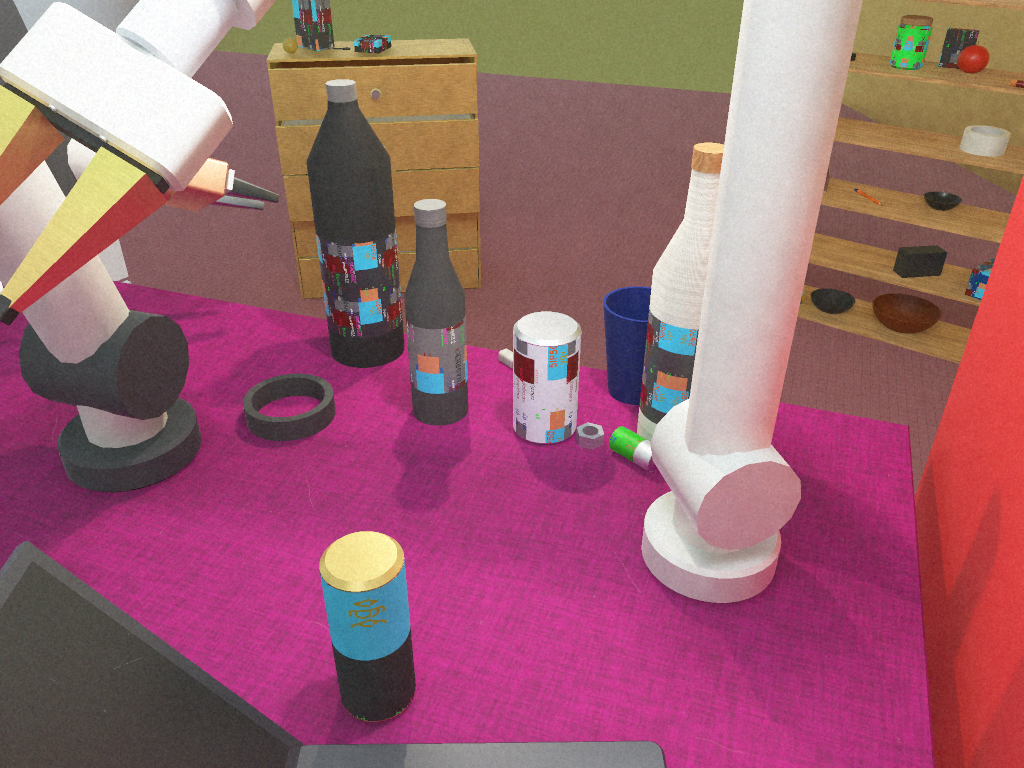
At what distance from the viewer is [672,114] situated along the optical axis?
439.9 centimetres

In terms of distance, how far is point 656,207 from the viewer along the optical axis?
10.651ft

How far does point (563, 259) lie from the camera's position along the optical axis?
9.285 ft

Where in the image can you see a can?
(369,624)

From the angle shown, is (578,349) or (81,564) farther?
(578,349)

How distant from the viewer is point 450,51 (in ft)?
7.537

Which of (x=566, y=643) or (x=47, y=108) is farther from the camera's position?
(x=566, y=643)

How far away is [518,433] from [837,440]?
1.073 ft

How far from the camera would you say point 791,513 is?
643mm

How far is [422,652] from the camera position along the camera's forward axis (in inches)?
24.80

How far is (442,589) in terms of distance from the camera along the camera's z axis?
68.4 centimetres

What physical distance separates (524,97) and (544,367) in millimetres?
4212

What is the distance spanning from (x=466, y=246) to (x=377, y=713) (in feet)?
6.825

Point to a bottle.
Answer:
(355, 234)

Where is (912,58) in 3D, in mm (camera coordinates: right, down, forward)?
(988, -803, 2067)

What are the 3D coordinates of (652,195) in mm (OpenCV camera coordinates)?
(564, -756, 3360)

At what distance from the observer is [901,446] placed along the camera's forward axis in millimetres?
850

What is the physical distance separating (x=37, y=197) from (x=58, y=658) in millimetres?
364

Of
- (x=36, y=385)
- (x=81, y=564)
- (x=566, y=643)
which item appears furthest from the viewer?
(x=36, y=385)
